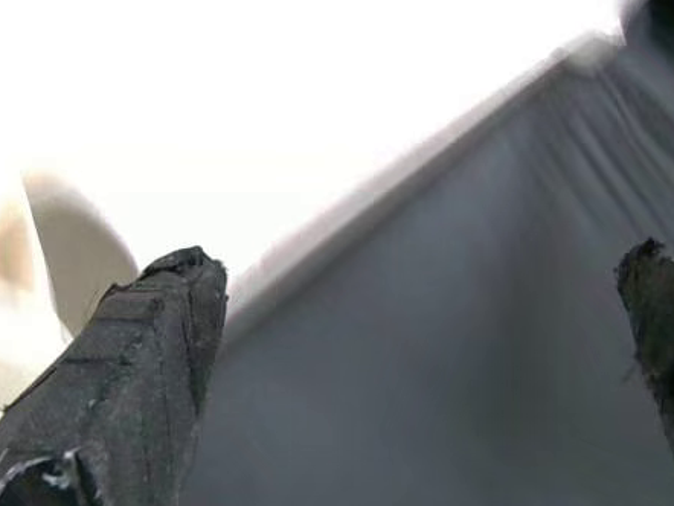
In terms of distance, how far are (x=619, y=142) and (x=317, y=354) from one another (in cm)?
31.0

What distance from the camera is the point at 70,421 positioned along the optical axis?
2.50 inches

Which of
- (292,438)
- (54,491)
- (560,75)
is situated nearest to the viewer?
(54,491)

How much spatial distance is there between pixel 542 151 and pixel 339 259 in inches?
7.18

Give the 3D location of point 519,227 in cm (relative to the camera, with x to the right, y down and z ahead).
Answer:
(8.9, -1.2, 30.0)

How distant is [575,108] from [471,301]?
0.228 meters

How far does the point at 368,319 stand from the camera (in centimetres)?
22.4

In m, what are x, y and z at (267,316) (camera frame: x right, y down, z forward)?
(-0.023, 0.021, 0.207)

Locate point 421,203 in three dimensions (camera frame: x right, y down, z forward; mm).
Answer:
(38, -22, 275)

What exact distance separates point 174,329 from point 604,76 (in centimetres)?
47.7

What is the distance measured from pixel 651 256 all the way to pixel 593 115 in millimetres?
367

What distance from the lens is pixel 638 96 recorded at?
479mm

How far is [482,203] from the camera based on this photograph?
0.975ft

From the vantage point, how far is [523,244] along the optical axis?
29.4cm

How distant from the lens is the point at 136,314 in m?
0.079

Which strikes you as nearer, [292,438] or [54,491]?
[54,491]

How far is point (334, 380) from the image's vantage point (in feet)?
0.667

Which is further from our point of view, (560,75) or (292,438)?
(560,75)

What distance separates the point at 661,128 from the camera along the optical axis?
46.3cm

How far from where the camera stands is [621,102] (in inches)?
18.00

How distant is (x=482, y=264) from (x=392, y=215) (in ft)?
0.151

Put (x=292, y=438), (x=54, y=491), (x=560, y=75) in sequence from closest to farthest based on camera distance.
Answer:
(x=54, y=491), (x=292, y=438), (x=560, y=75)
